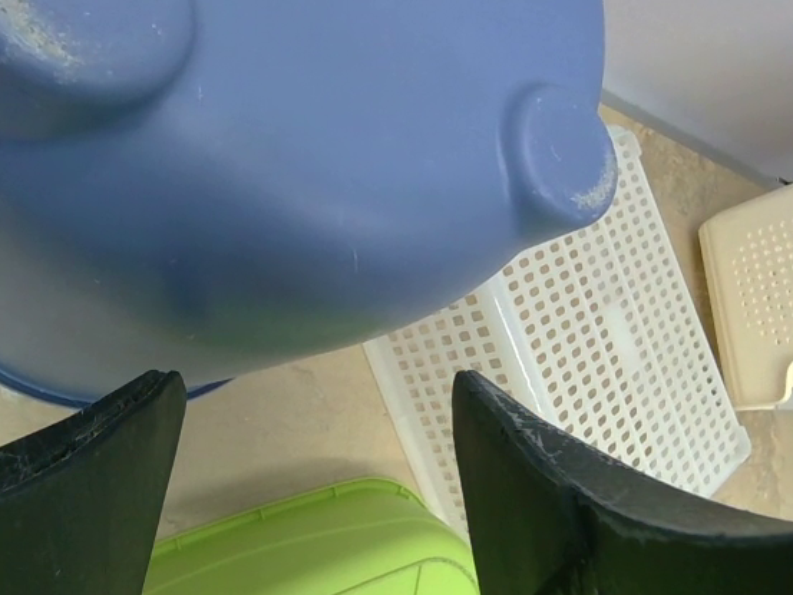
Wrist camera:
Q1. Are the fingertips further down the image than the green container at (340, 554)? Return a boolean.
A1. False.

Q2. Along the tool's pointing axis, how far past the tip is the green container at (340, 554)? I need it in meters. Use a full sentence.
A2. The gripper's remaining advance to be level with the green container at (340, 554) is 0.027 meters.

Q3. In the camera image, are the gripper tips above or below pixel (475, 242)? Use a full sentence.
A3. The gripper tips appear below pixel (475, 242) in the camera image.

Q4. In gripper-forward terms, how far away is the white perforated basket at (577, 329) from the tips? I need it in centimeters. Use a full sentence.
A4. For the fingertips to be even with the white perforated basket at (577, 329), the arm must advance 16.0 centimeters.

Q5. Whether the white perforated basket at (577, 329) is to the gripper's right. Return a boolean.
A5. true

